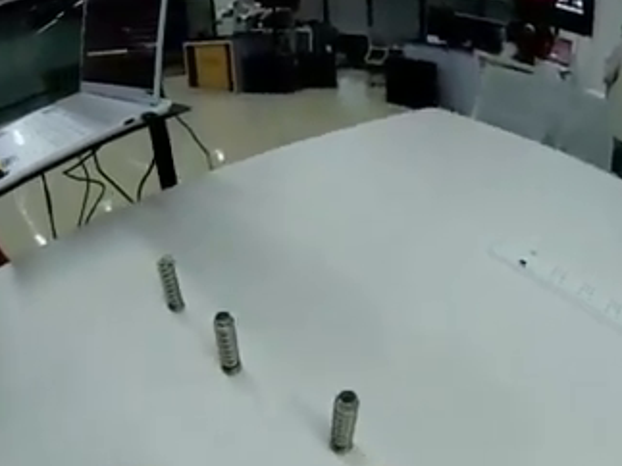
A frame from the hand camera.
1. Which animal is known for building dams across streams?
Beavers are known for building dams across streams.
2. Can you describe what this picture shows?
Small metal springs stand upright on a white tabletop, with a laptop on another table and a cluttered room in the background.
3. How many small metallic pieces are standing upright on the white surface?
There are three of them.
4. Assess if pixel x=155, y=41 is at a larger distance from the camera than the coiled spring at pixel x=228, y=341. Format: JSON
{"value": true}
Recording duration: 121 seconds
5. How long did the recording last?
The recording lasted 121 seconds.
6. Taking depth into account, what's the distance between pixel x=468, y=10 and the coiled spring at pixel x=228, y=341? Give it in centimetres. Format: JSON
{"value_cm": 540.1}
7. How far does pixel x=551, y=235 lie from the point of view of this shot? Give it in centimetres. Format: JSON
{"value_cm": 51.6}
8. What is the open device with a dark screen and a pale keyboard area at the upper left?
A laptop
